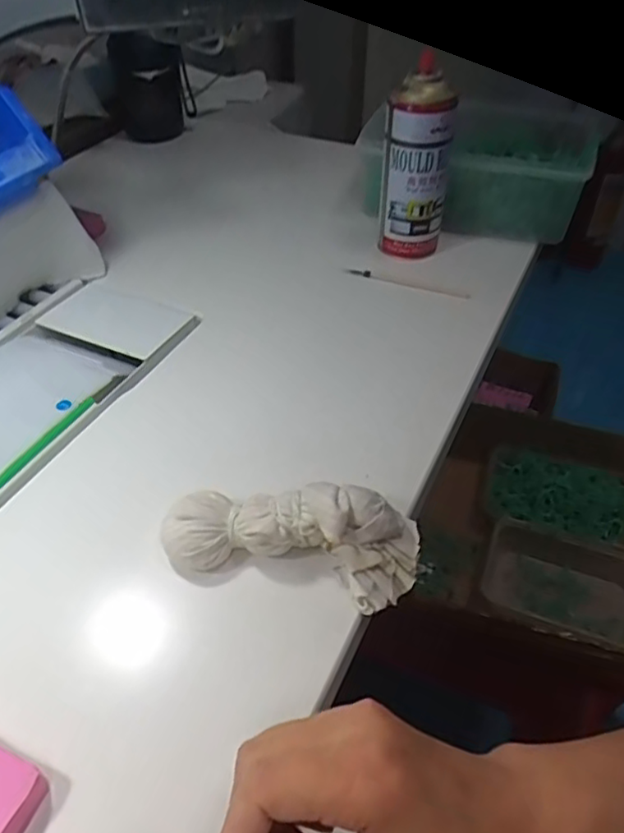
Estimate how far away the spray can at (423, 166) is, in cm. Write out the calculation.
Edges: (429, 48), (403, 258)
True span ≈ 21.1 cm
Span in the image = sqrt((429 - 403)^2 + (258 - 48)^2) = 212 px
Focal length ≈ 630 px
Distance from the camera = focal length * true span / span in the image = 630 * 21.1 / 212 = 62.7 cm
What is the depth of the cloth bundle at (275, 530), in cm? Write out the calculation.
Edges: (169, 510), (418, 566)
True span ≈ 15.8 cm
Span in the image = sqrt((418 - 169)^2 + (566 - 510)^2) = 255 px
Distance from the camera = focal length * true span / span in the image = 630 * 15.8 / 255 = 39.0 cm
